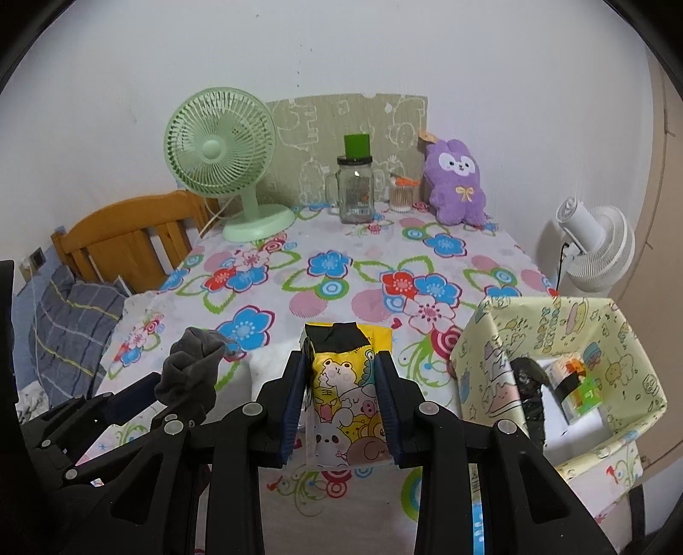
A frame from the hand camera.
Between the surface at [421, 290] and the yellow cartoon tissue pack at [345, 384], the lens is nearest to the yellow cartoon tissue pack at [345, 384].
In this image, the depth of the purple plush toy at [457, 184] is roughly 49.0 cm.
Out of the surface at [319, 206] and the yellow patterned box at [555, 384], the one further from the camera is the surface at [319, 206].
